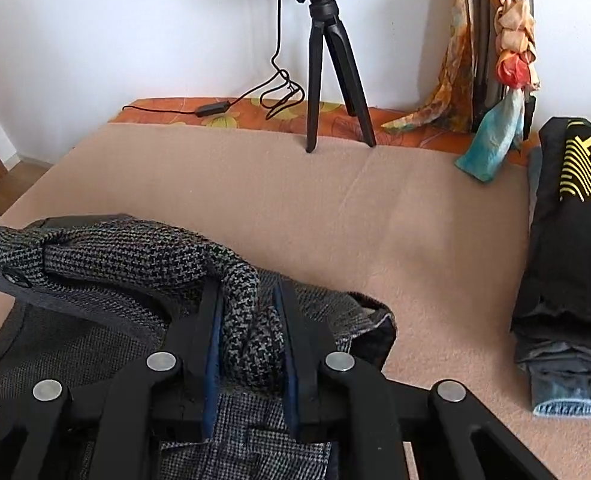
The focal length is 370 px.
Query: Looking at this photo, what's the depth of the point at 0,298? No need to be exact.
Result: Approximately 38 cm.
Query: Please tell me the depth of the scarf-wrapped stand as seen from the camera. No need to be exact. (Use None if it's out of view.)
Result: I'd say 24 cm.
